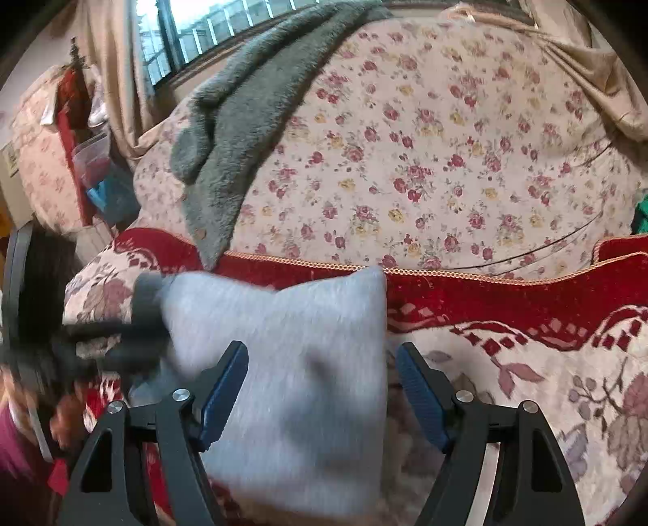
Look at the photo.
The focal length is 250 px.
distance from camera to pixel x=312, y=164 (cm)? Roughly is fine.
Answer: 44 cm
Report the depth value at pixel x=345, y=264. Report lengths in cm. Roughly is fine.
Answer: 45 cm
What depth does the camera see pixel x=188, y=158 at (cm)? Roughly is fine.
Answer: 47 cm
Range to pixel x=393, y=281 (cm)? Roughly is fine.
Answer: 41 cm
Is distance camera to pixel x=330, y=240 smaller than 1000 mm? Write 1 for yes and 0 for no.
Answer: 1
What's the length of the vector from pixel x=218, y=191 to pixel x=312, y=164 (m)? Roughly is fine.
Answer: 0.21 m
